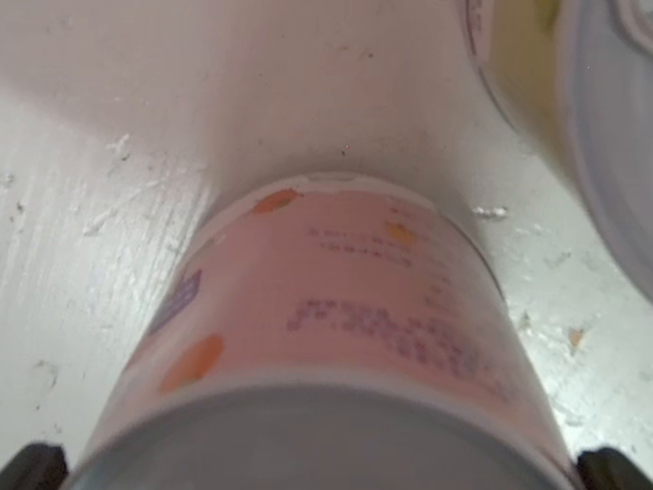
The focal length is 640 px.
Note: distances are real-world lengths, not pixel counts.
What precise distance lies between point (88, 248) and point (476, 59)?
9.3cm

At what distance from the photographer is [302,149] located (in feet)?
0.44

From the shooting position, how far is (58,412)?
0.17 meters

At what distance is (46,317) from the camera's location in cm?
15.4

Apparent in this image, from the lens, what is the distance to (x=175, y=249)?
14.6 centimetres

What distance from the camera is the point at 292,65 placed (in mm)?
128

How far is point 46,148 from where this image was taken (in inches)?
5.39

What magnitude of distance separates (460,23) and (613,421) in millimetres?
96

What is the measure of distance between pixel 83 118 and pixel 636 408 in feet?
0.46

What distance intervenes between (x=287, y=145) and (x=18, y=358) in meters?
0.08

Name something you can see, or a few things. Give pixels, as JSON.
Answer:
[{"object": "pink-labelled can", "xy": [325, 343]}]

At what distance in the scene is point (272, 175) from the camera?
13.8 cm

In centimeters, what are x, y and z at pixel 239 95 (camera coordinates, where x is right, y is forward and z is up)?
(-1.8, 13.1, 3.0)

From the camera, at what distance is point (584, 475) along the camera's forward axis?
97mm

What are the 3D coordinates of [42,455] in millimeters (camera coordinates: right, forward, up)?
(-41, 99, -27)

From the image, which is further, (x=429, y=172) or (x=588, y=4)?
(x=429, y=172)
